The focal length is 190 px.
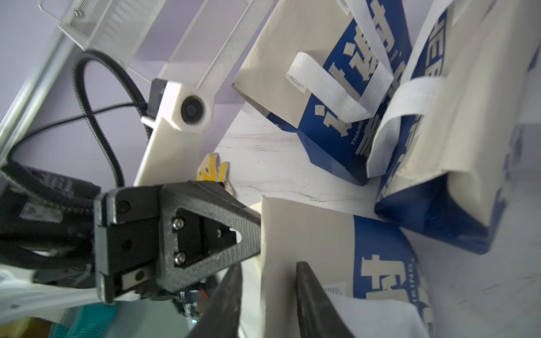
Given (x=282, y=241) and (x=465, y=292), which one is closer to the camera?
(x=282, y=241)

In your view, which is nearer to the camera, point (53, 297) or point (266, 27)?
point (266, 27)

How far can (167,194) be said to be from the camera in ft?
0.43

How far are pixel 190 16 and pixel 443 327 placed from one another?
70.1 cm

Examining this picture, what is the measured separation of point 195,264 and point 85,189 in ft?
0.43

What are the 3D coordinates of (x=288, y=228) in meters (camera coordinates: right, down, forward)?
(0.011, 0.032, 0.104)

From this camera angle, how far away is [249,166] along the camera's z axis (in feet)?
1.67

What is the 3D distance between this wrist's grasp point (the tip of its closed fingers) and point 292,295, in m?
0.01

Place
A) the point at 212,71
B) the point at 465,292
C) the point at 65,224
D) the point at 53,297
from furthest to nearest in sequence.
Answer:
the point at 212,71, the point at 53,297, the point at 465,292, the point at 65,224

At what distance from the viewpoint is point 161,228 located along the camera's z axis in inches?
5.23

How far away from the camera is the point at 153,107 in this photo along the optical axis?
14.8 centimetres

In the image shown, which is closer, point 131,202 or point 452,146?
point 452,146

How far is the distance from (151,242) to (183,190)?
4.2 cm

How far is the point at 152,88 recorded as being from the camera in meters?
0.15

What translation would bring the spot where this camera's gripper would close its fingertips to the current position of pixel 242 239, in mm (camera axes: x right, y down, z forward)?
(-15, -11, 14)

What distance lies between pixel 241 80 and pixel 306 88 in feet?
0.24

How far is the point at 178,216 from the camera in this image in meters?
0.13

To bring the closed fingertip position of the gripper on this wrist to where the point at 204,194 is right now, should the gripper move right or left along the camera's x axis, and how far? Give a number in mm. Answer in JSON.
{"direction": "left", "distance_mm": 44}

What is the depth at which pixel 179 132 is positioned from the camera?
150 mm

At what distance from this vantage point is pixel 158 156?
14.4cm

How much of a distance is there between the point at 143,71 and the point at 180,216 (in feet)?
1.61

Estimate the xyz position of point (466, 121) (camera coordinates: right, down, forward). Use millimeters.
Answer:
(65, -13, 61)

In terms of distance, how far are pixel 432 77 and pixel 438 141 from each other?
0.225 ft

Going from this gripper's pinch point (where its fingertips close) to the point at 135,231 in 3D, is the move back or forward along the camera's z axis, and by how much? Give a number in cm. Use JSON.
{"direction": "forward", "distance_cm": 3.0}

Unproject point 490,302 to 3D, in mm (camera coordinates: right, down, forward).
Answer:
(244, 140, 207)

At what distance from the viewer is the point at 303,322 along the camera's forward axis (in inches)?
2.87

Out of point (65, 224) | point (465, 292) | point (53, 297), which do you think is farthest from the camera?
point (53, 297)
